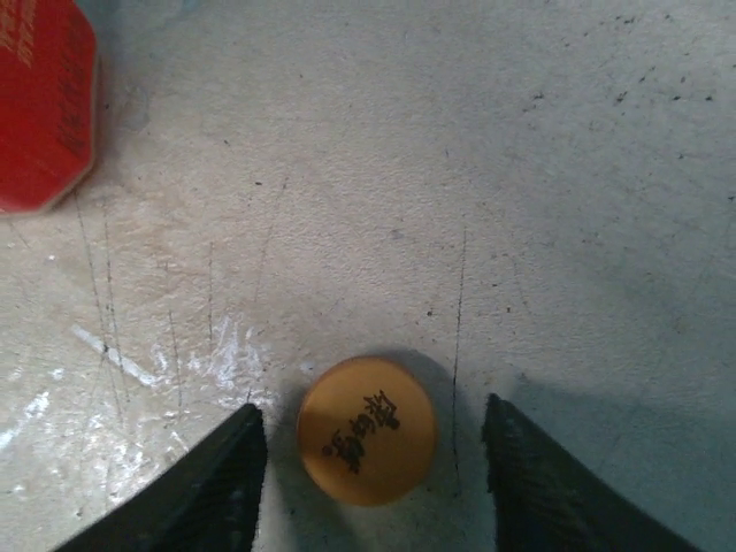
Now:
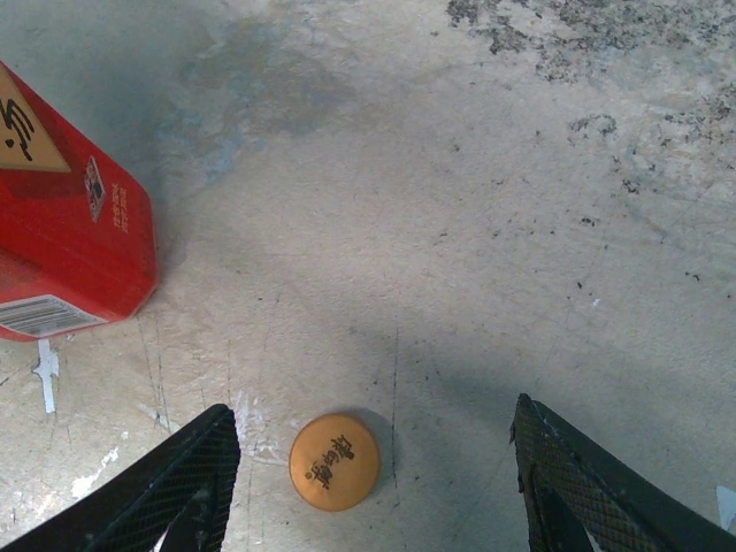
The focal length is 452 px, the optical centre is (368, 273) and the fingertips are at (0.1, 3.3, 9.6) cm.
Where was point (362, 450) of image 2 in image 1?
[413, 416]
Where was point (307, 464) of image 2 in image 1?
[326, 432]
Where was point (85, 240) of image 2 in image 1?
out of view
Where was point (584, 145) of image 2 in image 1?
out of view
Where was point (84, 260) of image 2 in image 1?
out of view
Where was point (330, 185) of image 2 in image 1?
[367, 18]
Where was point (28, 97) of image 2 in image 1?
out of view
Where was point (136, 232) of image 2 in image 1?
[52, 72]
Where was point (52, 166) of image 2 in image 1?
out of view
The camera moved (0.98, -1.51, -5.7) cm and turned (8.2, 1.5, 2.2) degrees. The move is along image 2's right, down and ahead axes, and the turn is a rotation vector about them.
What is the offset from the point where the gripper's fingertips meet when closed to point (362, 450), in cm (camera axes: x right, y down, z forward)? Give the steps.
In image 1: (413, 416)
Lens distortion: small
Without the rotation = (413, 416) rotated by (-8.2, -1.5, -2.2) degrees = (410, 489)
Parallax in x = 410 − 362 = 48 px
Pixels from centre = 410 − 368 = 42 px
Depth = (focal length × move right − pixels from centre × move ahead) / parallax = (452 × 0.98 − 42 × (-5.7)) / 48 = (442.96 − (-239.4)) / 48 = 682.36 / 48 = 14.2 cm
Right of the camera = (x − centre x) × depth / focal length = (362 − 368) × 14.2 / 452 = -0.2 cm
Down from the camera = (y − centre y) × depth / focal length = (450 − 273) × 14.2 / 452 = 5.6 cm
From the fingertips = (right, down, depth) − fingertips = (-0.2, 5.6, 14.2) − (0.1, 3.3, 9.6) = (-0.3, 2.3, 4.6) cm
Between the fingers? no
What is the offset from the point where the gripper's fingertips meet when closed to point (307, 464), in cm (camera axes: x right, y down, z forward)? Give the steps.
In image 1: (326, 432)
Lens distortion: small
Without the rotation = (326, 432) rotated by (-8.2, -1.5, -2.2) degrees = (319, 512)
Parallax in y = 512 − 464 = 48 px
Pixels from centre = 512 − 273 = 239 px
Depth = (focal length × move down − pixels from centre × move ahead) / parallax = (452 × (-1.51) − 239 × (-5.7)) / 48 = (-682.52 − (-1362.3)) / 48 = 679.78 / 48 = 14.2 cm
Right of the camera = (x − centre x) × depth / focal length = (307 − 368) × 14.2 / 452 = -1.9 cm
Down from the camera = (y − centre y) × depth / focal length = (464 − 273) × 14.2 / 452 = 6.0 cm
From the fingertips = (right, down, depth) − fingertips = (-1.9, 6.0, 14.2) − (0.1, 3.3, 9.6) = (-2.0, 2.7, 4.6) cm
Between the fingers? no
